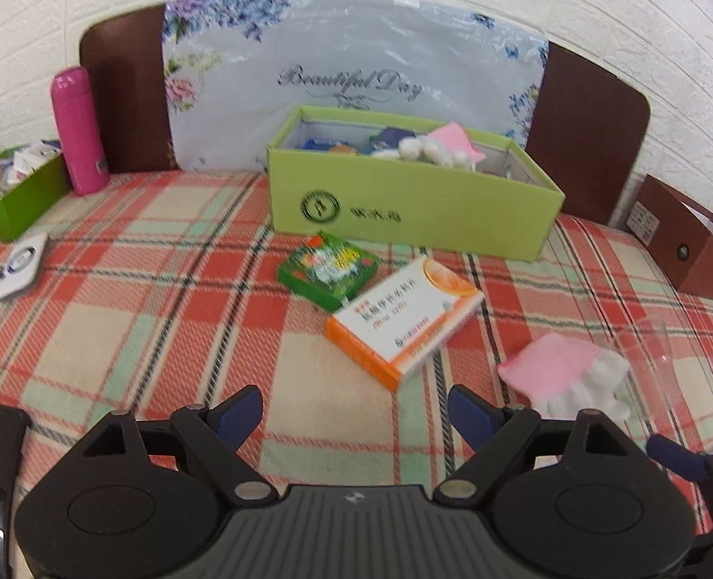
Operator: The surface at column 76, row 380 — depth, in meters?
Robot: 0.188m
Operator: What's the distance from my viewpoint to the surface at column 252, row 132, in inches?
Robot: 16.1in
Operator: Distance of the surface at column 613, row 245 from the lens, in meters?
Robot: 0.406m
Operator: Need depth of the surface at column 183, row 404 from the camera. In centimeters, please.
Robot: 19.5cm
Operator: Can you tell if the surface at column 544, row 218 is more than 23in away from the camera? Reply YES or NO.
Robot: NO
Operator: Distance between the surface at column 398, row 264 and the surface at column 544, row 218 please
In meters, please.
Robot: 0.155m
